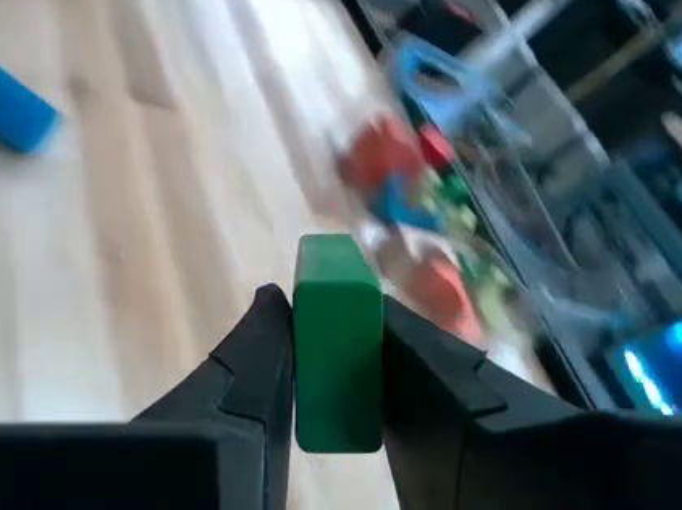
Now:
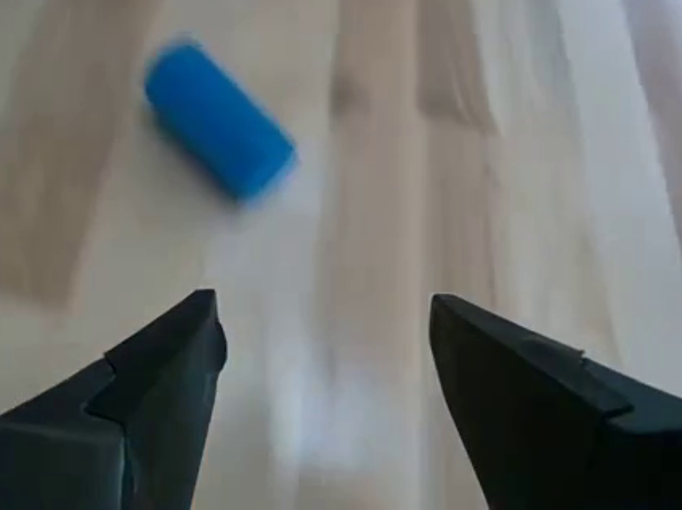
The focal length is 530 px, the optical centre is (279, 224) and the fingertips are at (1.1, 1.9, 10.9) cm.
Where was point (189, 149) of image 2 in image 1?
out of view
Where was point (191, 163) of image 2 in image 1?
out of view
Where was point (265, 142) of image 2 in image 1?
[37, 113]
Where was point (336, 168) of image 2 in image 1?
[83, 134]
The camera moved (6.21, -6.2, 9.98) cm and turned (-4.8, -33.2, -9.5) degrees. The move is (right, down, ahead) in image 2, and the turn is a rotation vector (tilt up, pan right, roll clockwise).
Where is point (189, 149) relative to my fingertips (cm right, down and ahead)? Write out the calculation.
Same point in image 1: out of view, so can't triangulate
Depth: about 20.4 cm
Right of the camera = (x - centre x) * depth / focal length = (189 - 279) * 20.4 / 530 = -3.5 cm
Down from the camera = (y - centre y) * depth / focal length = (149 - 224) * 20.4 / 530 = -2.9 cm
Offset = (right, down, depth) - fingertips = (-3.5, -2.9, 20.4) - (1.1, 1.9, 10.9) = (-4.6, -4.8, 9.5) cm
Would closing now pinch that exact spot? no
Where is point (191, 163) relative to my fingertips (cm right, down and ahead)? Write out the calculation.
Same point in image 1: out of view, so can't triangulate
Depth: about 21.6 cm
Right of the camera = (x - centre x) * depth / focal length = (191 - 279) * 21.6 / 530 = -3.6 cm
Down from the camera = (y - centre y) * depth / focal length = (163 - 224) * 21.6 / 530 = -2.5 cm
Offset = (right, down, depth) - fingertips = (-3.6, -2.5, 21.6) - (1.1, 1.9, 10.9) = (-4.7, -4.4, 10.7) cm
Would closing now pinch that exact spot? no
